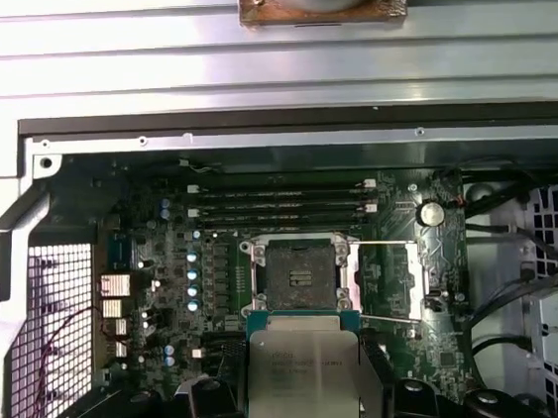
Quick one: depth of the spot at (391, 279)? Write numbers in words. -> thirty-four centimetres
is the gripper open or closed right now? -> it looks closed on the square metal-topped part between its jaws.
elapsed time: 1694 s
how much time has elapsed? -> 1694 seconds have elapsed.
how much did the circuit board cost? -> can't tell from the photo
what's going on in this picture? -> a gripper is holding a square metal-topped part over a green circuit board inside an open metal computer case.
